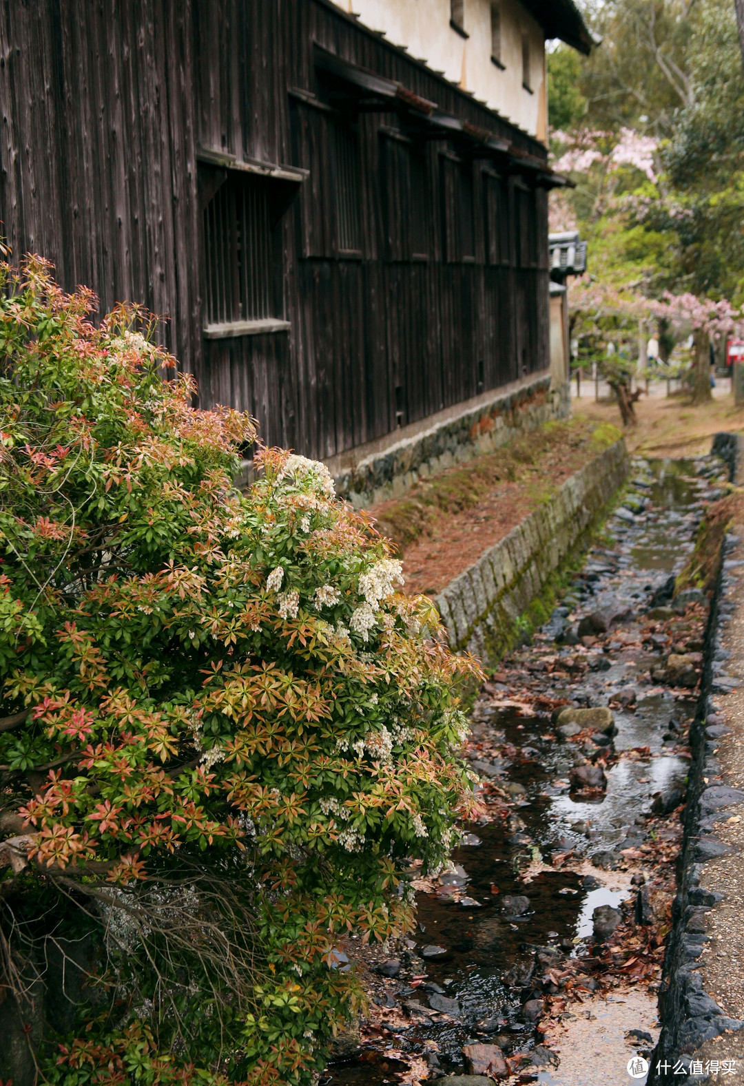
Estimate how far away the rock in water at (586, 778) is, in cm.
784.0
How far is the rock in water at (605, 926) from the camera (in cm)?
578.1
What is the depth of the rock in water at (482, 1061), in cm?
465.2
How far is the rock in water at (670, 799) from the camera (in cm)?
721.7
